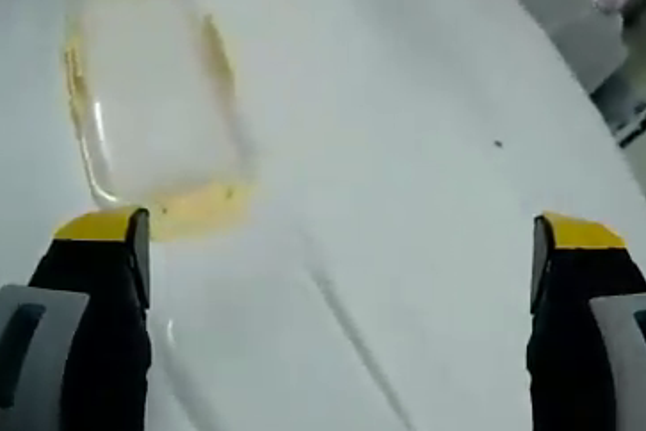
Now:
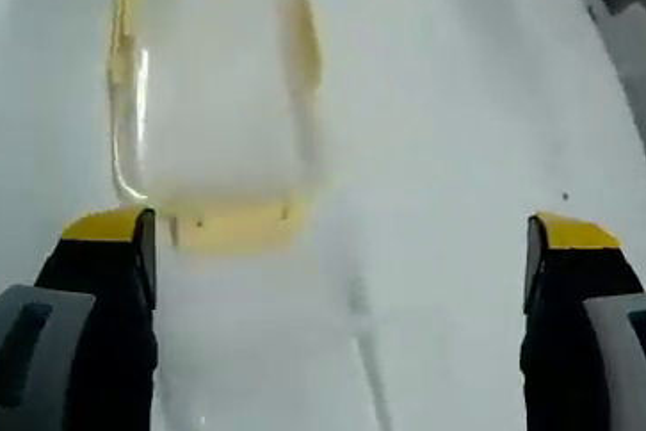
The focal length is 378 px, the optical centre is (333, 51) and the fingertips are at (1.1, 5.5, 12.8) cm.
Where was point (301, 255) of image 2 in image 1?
[254, 229]
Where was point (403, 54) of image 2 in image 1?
[312, 52]
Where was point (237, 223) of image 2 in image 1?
[192, 206]
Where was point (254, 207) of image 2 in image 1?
[202, 191]
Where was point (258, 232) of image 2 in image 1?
[211, 212]
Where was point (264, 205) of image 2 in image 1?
[210, 189]
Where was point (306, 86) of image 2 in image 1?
[225, 90]
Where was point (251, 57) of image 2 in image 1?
[180, 76]
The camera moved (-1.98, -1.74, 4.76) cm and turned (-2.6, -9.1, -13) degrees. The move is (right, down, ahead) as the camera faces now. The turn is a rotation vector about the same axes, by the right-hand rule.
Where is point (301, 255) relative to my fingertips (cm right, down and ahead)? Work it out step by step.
Same point in image 1: (254, 229)
Lens distortion: too large to triangulate
Depth ≈ 17.1 cm
Right of the camera ≈ -1.6 cm
Down from the camera ≈ 10.3 cm
Offset = (right, down, depth) - fingertips = (-1.6, 10.3, 17.1) - (1.1, 5.5, 12.8) = (-2.7, 4.8, 4.3) cm
Between the fingers? no
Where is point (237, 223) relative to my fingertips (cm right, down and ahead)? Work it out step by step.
Same point in image 1: (192, 206)
Lens distortion: significant, but it mostly cancels in the depth
With the camera's turn undone = (192, 206) rotated by (2.6, 9.1, 13) degrees = (231, 153)
Parallax in y = 153 - 223 = -70 px
Pixels from centre = 153 - 51 = 102 px
Depth = (focal length · move down - pixels from centre · move ahead) / parallax = (378 · (-1.74) - 102 · 4.76) / (-70) = (-657.72 - 485.52) / (-70) = -1143.24 / (-70) = 16.3 cm
Right of the camera ≈ -4.6 cm
Down from the camera ≈ 8.2 cm
Offset = (right, down, depth) - fingertips = (-4.6, 8.2, 16.3) - (1.1, 5.5, 12.8) = (-5.7, 2.7, 3.5) cm
Between the fingers? no
